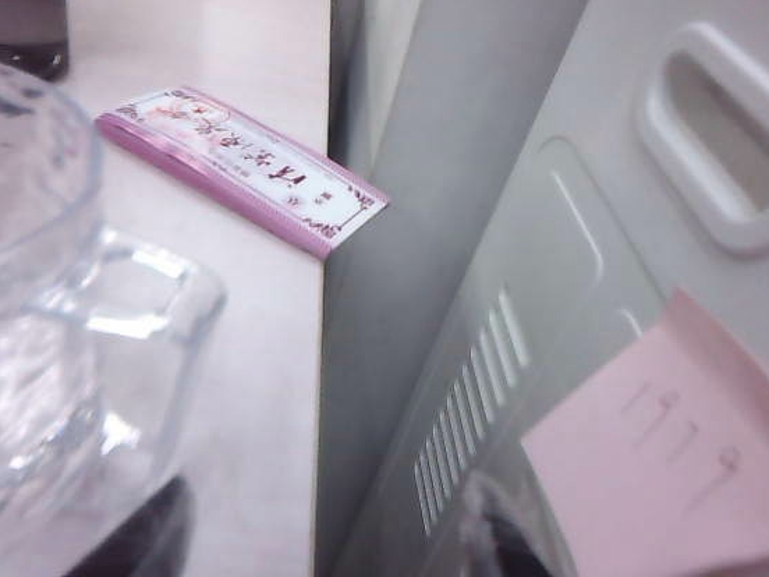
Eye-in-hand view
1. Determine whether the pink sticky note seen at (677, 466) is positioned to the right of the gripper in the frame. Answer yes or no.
Yes
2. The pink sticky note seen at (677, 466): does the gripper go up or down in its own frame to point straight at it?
Down
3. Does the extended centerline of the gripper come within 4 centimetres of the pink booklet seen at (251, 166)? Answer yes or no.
No
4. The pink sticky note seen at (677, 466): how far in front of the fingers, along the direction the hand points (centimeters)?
5.7 centimetres
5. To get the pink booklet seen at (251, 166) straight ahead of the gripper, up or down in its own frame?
Down
